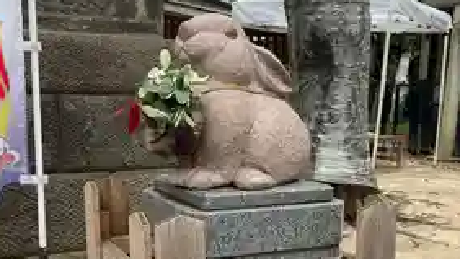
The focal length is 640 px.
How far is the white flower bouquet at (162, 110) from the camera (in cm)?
176.4
